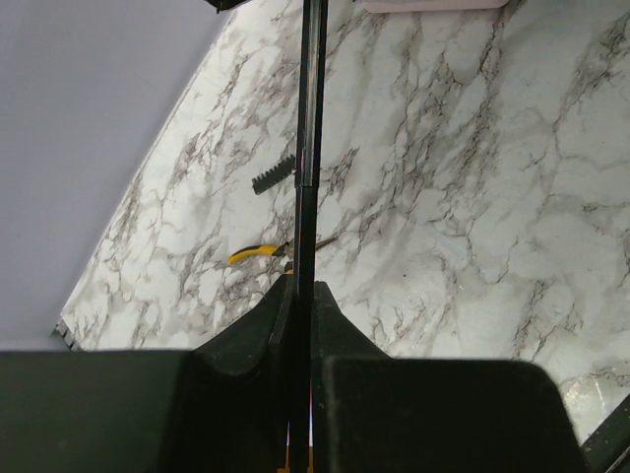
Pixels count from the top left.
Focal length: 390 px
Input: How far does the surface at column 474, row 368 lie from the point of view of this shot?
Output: about 32 millimeters
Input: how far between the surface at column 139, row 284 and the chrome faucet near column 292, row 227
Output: not found
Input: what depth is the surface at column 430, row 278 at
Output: about 441 millimeters
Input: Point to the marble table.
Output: column 472, row 197
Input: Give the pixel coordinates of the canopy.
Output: can't see any canopy
